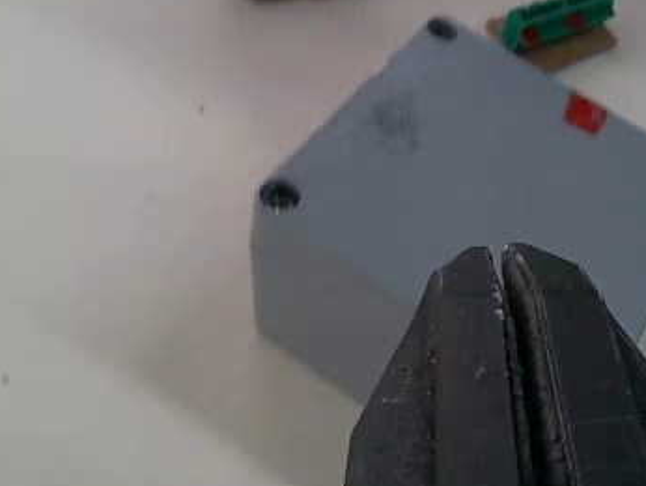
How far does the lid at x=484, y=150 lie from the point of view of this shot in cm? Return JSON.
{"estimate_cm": 15.1}

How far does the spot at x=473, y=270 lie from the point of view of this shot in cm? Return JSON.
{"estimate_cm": 8.0}

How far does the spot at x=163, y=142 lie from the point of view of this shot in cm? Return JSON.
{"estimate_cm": 21.3}

